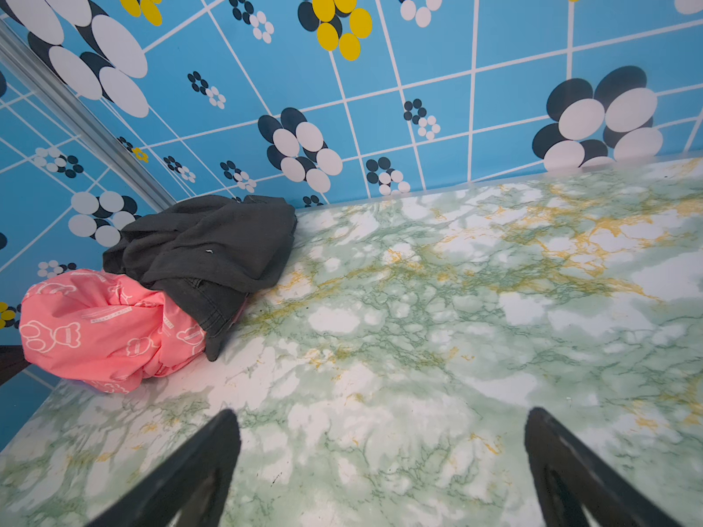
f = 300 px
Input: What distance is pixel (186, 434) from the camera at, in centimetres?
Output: 41.1 cm
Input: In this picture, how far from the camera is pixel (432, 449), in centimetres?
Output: 27.4 cm
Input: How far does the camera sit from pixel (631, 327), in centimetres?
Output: 25.8 cm
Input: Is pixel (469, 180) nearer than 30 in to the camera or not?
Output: Yes
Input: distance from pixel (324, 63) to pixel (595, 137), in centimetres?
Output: 42.4 cm
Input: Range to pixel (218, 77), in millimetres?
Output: 545 mm
